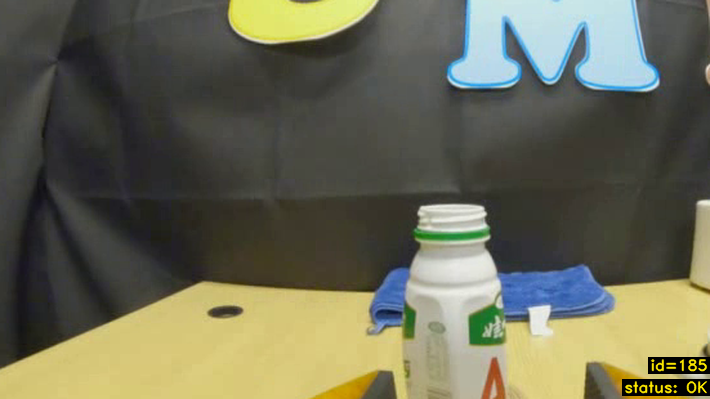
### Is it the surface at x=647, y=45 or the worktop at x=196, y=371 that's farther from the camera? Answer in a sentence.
The farther one is the surface at x=647, y=45.

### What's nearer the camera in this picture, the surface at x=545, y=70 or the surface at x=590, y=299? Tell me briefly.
Should be the surface at x=590, y=299.

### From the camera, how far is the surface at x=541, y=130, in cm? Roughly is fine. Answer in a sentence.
The surface at x=541, y=130 sits about 60 cm away.

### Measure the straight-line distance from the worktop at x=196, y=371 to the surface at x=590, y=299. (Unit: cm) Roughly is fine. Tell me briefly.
roughly 53 cm

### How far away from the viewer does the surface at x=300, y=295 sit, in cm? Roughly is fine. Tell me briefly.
Depth: 71 cm.

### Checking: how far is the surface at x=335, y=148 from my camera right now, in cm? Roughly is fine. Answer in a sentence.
Its depth is about 69 cm.

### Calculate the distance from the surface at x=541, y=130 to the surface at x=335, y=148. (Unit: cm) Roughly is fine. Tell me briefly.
Looks like 34 cm.

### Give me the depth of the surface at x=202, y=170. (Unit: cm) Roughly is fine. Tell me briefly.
About 76 cm from the camera.

